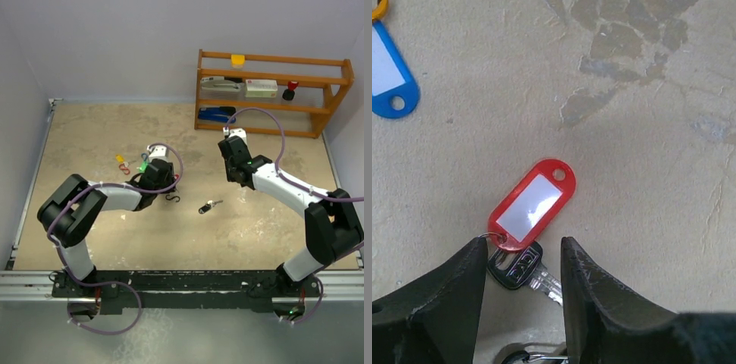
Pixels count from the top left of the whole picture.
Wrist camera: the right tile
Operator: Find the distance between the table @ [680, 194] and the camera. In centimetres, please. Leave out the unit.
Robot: 18.6
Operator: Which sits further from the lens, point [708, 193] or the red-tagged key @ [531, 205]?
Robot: point [708, 193]
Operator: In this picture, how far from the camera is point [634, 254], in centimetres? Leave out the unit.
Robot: 17.6
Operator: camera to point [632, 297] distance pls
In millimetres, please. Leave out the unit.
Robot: 83
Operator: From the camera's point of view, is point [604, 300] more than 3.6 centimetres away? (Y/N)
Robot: Y
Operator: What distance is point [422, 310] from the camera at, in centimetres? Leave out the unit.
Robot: 7.1
